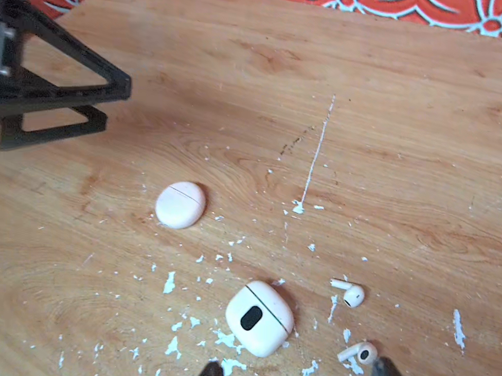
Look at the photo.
Question: If the white earbud at x=363, y=351 were pushed directly toward the centre of the photo, which way would it move in the image, right or left?
a: right
b: left
Answer: b: left

Question: Would panning the wrist camera slightly left bring the white earbud at x=363, y=351 nearer the image centre?
a: no
b: yes
Answer: a: no

